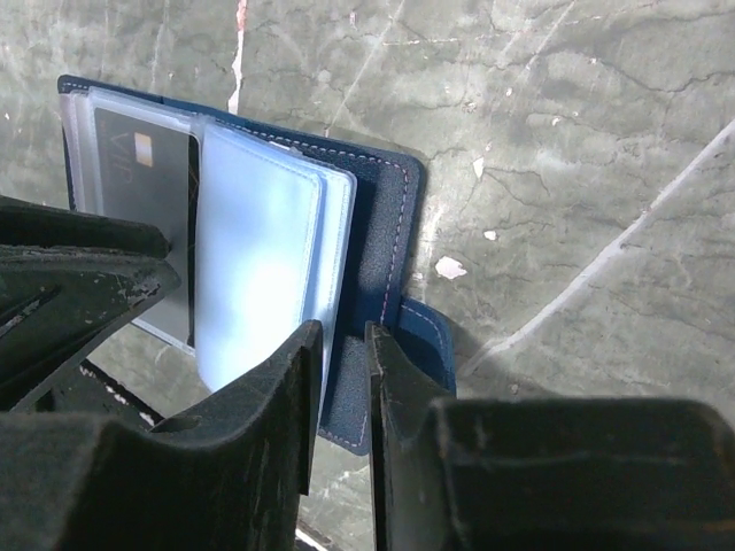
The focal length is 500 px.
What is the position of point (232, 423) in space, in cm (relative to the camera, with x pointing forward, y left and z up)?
(7.6, 2.1, -2.3)

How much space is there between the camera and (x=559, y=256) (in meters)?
0.122

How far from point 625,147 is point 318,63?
0.084 m

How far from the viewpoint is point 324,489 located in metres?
0.196

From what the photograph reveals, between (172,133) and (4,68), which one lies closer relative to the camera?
(172,133)

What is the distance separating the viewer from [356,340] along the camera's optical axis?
0.523ft

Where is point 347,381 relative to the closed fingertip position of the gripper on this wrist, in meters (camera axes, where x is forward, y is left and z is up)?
(0.017, 0.000, -0.017)

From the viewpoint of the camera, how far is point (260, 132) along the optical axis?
0.517ft

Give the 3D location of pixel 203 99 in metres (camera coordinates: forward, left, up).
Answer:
(0.168, 0.056, 0.060)

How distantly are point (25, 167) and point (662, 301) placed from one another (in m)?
0.276

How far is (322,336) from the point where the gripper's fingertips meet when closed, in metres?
0.009

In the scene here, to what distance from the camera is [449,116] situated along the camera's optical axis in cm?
12.6

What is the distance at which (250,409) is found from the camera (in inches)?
3.30

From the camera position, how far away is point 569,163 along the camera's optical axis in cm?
11.5

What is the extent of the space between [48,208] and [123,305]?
4.2 cm

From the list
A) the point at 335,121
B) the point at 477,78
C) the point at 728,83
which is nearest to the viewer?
the point at 728,83

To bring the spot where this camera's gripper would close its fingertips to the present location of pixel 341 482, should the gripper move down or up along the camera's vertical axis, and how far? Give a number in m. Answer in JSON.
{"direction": "down", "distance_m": 0.061}

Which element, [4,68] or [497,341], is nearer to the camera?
[497,341]

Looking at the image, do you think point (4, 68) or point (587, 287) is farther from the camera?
point (4, 68)

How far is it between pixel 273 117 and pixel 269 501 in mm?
117

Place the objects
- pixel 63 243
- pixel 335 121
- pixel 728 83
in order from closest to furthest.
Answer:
pixel 728 83 → pixel 335 121 → pixel 63 243

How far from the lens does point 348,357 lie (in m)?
0.163

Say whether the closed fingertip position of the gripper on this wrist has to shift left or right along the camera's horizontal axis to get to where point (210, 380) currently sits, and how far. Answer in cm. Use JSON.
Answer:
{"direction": "left", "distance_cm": 5.7}

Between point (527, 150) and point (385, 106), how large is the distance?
4.0 centimetres

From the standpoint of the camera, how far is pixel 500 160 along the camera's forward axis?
123 millimetres

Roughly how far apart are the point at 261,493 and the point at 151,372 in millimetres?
193

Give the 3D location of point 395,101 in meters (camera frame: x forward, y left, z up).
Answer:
(0.132, -0.007, 0.046)
